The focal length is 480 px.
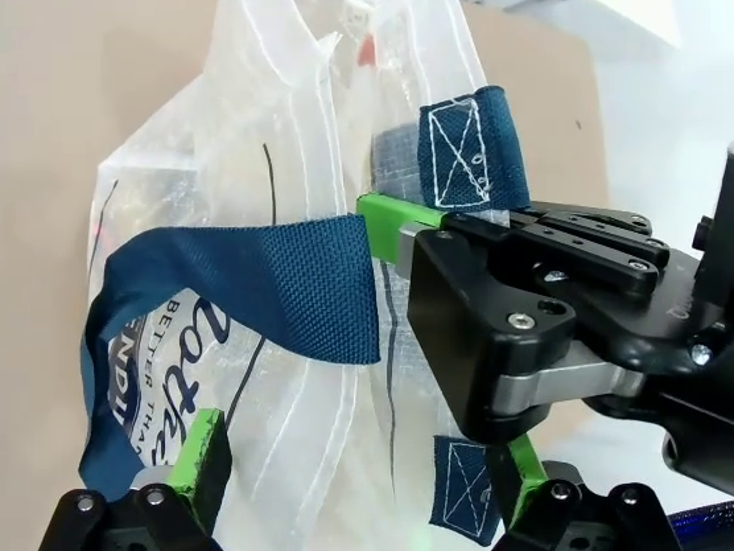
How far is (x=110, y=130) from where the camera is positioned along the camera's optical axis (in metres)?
0.329

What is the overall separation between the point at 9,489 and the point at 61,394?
0.332 feet

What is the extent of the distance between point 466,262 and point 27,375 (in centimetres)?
35.7

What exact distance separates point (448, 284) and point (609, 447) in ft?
3.483

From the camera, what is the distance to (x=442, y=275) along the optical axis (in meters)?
0.097

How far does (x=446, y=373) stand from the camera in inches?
3.68

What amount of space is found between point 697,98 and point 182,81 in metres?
0.992

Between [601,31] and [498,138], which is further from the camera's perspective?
[601,31]

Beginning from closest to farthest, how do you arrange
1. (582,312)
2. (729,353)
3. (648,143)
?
(729,353) < (582,312) < (648,143)

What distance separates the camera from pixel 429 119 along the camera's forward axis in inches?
5.54

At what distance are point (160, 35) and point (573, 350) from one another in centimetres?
40.0

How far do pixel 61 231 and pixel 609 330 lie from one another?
0.366m

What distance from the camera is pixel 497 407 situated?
78 millimetres

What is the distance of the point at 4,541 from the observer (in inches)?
10.78

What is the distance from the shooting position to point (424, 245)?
0.365 ft

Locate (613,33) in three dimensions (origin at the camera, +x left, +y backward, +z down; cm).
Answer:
(-62.4, -99.9, -62.4)

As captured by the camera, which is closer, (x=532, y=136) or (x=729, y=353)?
(x=729, y=353)

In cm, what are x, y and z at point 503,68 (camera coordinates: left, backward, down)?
(-17.2, -55.0, -26.4)

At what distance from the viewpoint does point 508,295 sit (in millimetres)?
87

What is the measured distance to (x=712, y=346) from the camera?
0.074 m

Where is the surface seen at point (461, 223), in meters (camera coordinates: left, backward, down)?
(-0.026, -0.129, -0.014)

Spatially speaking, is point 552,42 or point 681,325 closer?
point 681,325

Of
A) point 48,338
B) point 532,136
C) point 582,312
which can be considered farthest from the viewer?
point 532,136
